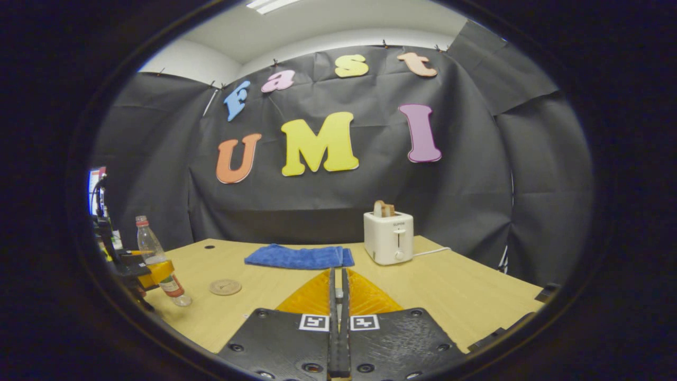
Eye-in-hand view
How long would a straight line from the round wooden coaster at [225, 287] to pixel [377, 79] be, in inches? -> The distance is about 44.2 in.
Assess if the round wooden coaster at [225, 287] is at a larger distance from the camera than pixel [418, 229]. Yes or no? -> No
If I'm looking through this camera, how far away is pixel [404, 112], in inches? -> The depth is 24.6 in.
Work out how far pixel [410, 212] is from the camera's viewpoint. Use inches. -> Maybe 27.9 in.
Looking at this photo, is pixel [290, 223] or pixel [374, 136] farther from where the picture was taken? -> It would be pixel [290, 223].
